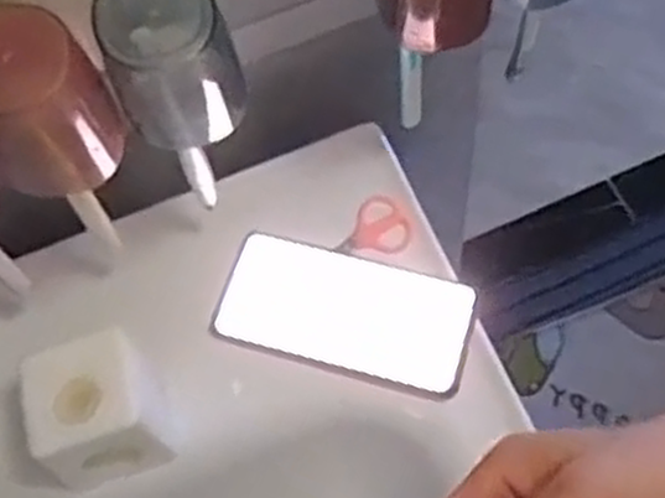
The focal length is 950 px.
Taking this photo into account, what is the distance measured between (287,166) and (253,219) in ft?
0.152

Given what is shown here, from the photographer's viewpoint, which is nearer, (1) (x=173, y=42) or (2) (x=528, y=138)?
(1) (x=173, y=42)

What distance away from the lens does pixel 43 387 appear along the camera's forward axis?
1.782 feet

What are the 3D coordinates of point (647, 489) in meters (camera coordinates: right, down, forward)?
(0.112, 0.085, 0.338)

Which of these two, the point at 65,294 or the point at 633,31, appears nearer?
the point at 65,294

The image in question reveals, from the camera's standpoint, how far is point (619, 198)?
4.881 feet

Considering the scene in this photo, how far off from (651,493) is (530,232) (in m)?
1.129

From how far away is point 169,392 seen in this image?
2.161 feet

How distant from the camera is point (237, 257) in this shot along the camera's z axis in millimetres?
647

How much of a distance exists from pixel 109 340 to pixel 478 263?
0.936 metres

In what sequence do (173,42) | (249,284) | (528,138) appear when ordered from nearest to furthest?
(173,42)
(249,284)
(528,138)

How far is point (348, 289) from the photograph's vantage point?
24.99 inches

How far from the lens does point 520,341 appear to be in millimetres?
1398

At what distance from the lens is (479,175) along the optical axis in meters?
1.548

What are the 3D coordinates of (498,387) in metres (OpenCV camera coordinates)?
(0.104, 0.085, 0.597)

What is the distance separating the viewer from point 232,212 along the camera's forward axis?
2.157 ft

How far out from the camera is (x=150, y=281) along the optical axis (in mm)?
659

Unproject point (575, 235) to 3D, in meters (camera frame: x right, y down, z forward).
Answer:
(0.378, -0.020, 1.459)

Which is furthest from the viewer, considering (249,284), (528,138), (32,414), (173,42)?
(528,138)

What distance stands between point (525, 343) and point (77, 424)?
3.173 ft

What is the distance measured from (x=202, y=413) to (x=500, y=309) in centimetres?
82.4

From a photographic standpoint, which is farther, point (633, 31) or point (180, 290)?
point (633, 31)

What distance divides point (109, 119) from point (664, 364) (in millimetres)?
1128
